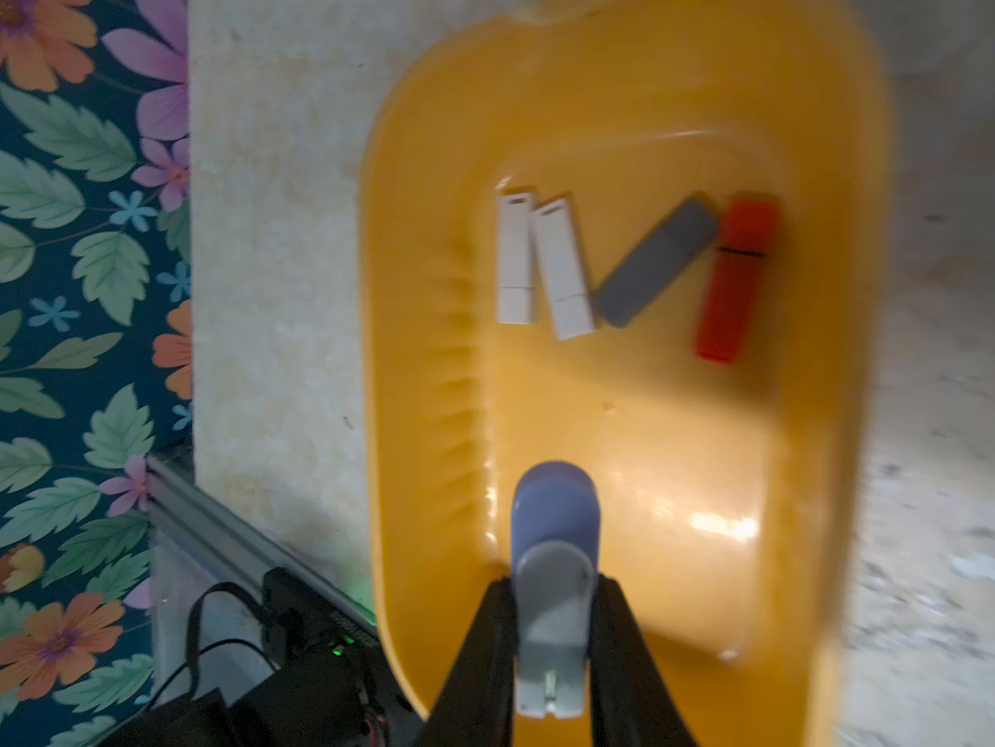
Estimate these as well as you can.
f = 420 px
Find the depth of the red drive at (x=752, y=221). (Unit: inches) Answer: 5.8 inches.
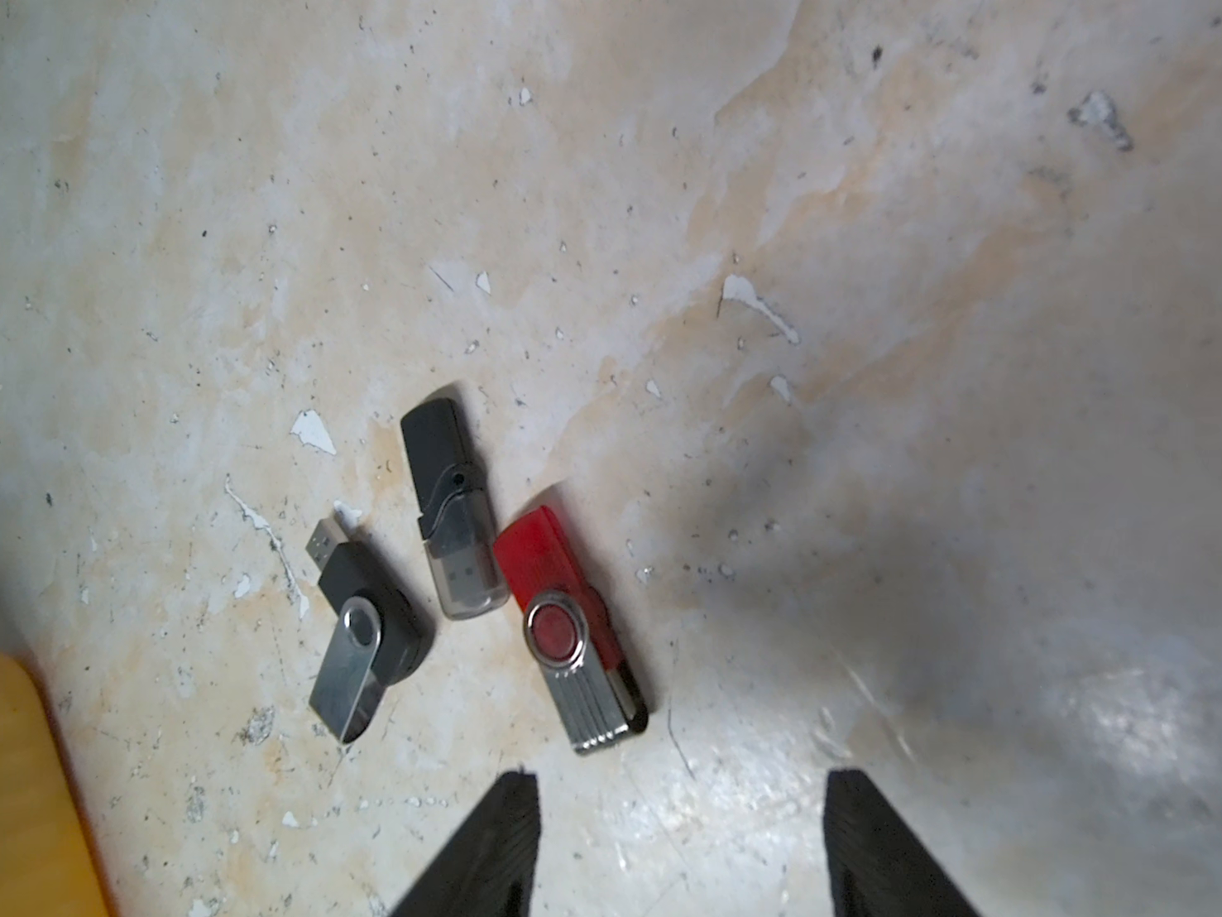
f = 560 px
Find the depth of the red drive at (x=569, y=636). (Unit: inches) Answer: 5.1 inches.
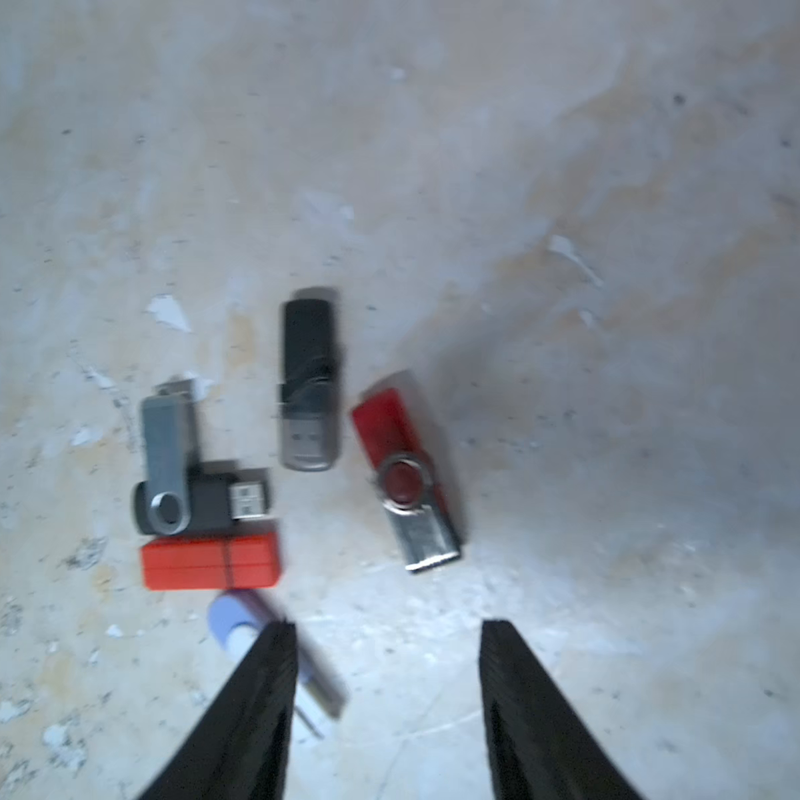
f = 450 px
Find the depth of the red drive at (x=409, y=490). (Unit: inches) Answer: 5.6 inches.
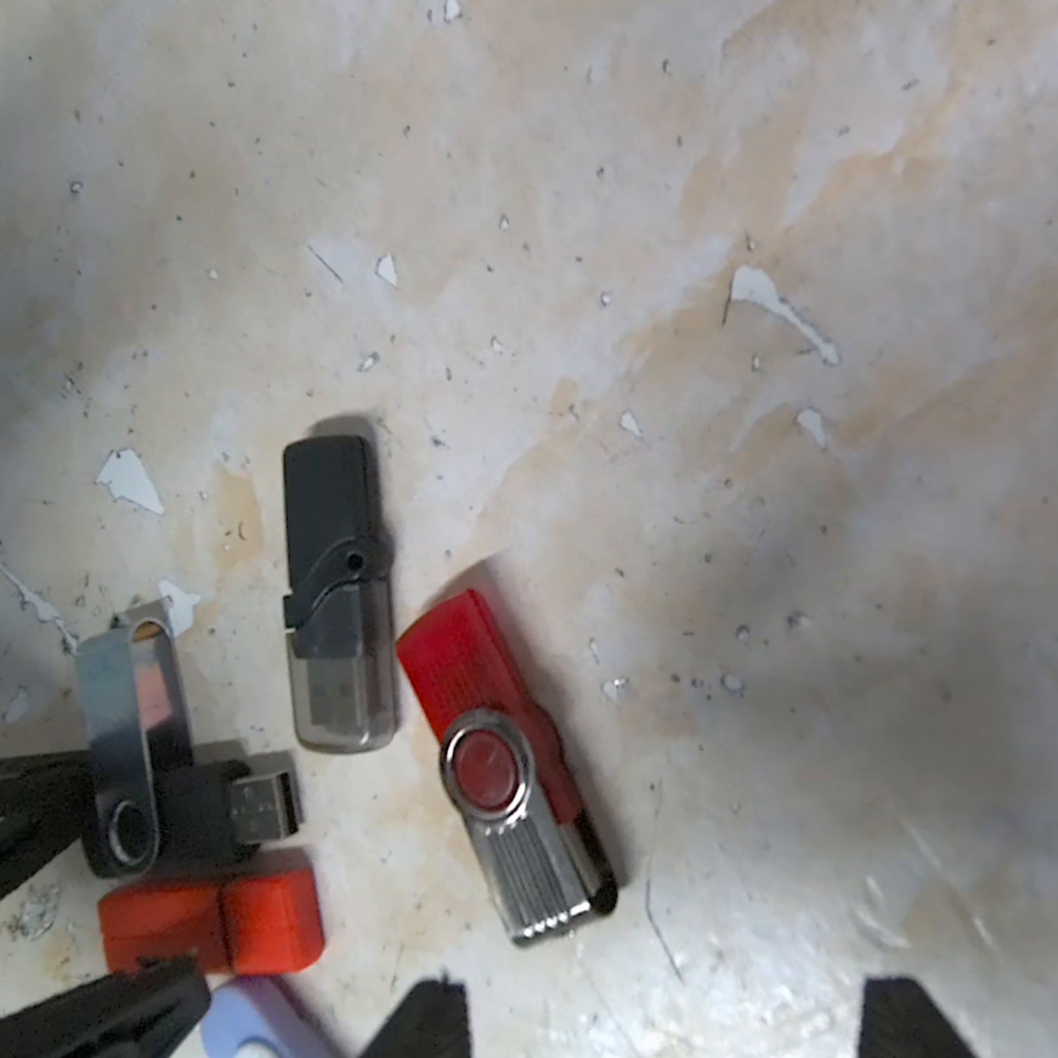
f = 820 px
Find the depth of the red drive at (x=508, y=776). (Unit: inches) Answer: 5.2 inches.
